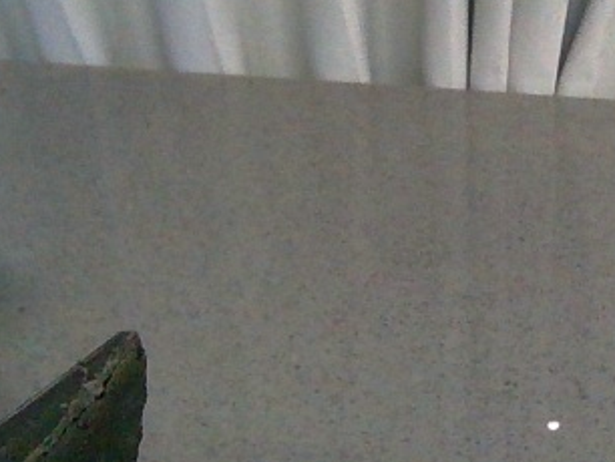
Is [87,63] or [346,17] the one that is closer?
[346,17]

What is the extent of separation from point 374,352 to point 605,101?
33.1 centimetres

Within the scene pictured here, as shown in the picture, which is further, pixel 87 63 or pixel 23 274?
pixel 87 63

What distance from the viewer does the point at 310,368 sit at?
1.404 ft

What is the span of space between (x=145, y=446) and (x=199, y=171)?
0.252 metres

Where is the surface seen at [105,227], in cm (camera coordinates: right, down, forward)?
(-13.3, -0.3, 55.7)

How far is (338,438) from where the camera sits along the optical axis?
389mm

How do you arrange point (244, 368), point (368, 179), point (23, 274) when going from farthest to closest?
point (368, 179) > point (23, 274) > point (244, 368)

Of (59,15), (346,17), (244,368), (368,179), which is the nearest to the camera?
(244,368)

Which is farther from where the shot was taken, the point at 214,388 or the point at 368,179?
the point at 368,179

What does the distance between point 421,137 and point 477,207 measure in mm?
106

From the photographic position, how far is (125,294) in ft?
1.633

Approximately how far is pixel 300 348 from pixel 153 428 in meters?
0.084

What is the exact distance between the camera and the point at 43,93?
0.744m

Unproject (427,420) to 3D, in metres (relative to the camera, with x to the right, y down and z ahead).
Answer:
(0.058, 0.092, 0.390)

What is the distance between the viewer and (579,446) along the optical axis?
0.364m

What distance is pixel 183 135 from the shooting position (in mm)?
657

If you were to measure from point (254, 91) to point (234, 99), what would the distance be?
2.2 centimetres

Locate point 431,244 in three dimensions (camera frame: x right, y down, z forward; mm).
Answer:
(78, 8, 502)

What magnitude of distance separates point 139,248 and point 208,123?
6.73 inches

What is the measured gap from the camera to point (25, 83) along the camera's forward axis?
76.8cm

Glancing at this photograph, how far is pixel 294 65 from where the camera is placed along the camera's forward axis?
722 millimetres

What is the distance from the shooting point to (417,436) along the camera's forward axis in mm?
383
